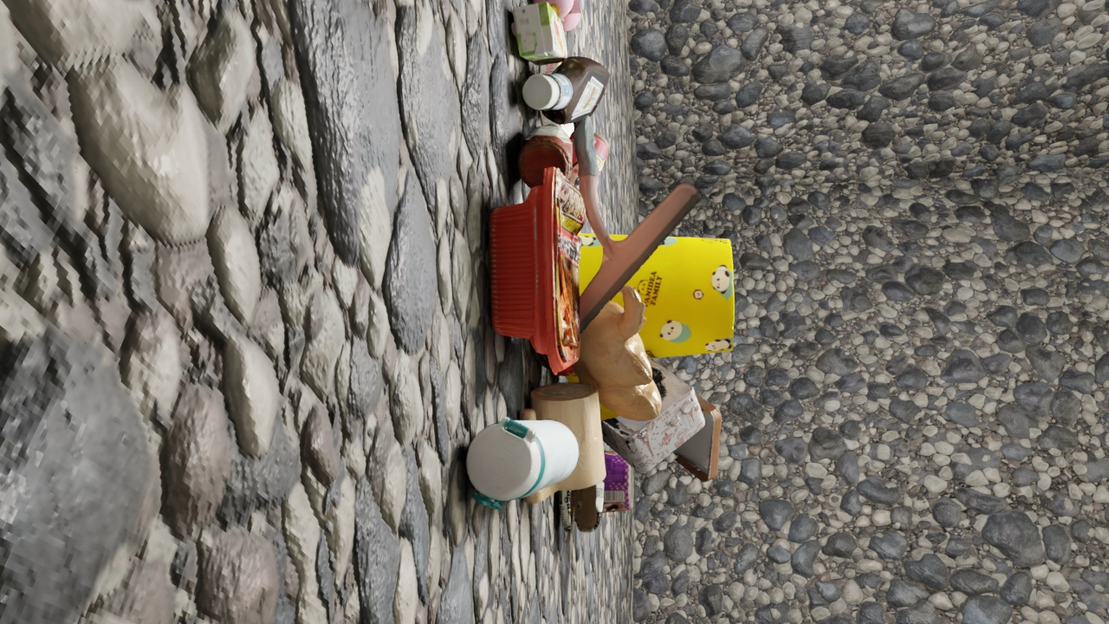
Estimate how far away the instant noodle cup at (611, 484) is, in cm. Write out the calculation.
Edge pixels: (608, 448), (608, 511)
Physical size parallel to the image plane: about 9.7 cm
Size in the image = 511 - 448 = 63 px
Focal length: about 800 px
Depth = focal length * physical size / size in the image = 800 * 9.7 / 63 = 123.2 cm
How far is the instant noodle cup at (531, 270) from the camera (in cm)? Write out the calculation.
Edge pixels: (559, 170), (551, 371)
Physical size parallel to the image plane: about 19.5 cm
Size in the image = sqrt((559 - 551)^2 + (371 - 170)^2) = 201 px
Depth = focal length * physical size / size in the image = 800 * 19.5 / 201 = 77.6 cm
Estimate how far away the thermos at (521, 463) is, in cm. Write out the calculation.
Edge pixels: (465, 462), (577, 462)
Physical size parallel to the image plane: about 10.0 cm
Size in the image = 577 - 465 = 112 px
Depth = focal length * physical size / size in the image = 800 * 10.0 / 112 = 71.4 cm
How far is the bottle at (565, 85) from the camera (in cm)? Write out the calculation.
Edge pixels: (521, 88), (606, 88)
Physical size parallel to the image plane: about 9.9 cm
Size in the image = 606 - 521 = 85 px
Depth = focal length * physical size / size in the image = 800 * 9.9 / 85 = 93.2 cm
